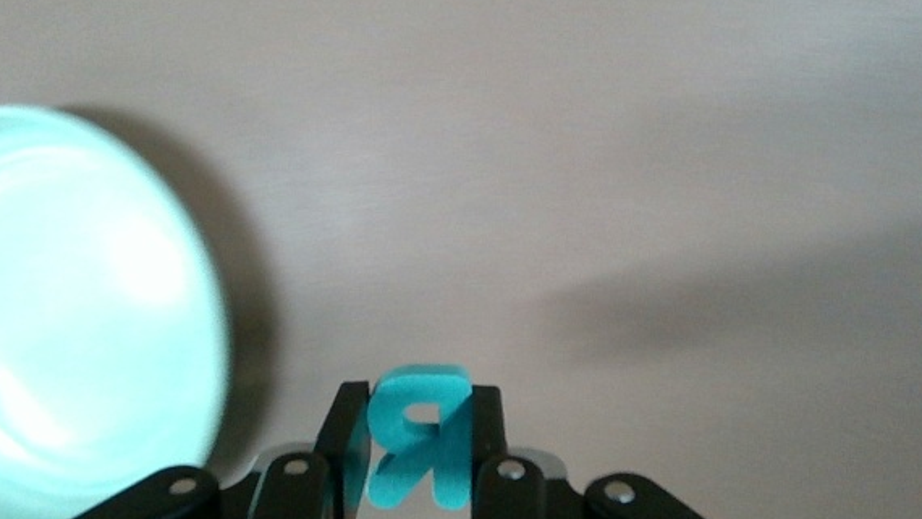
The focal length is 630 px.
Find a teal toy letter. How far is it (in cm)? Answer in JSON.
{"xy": [418, 447], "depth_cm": 14.8}
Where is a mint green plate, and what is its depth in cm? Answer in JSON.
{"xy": [84, 356], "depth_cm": 28.8}
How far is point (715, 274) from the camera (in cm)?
23.3
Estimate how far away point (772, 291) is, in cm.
23.0
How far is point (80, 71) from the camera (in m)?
0.281
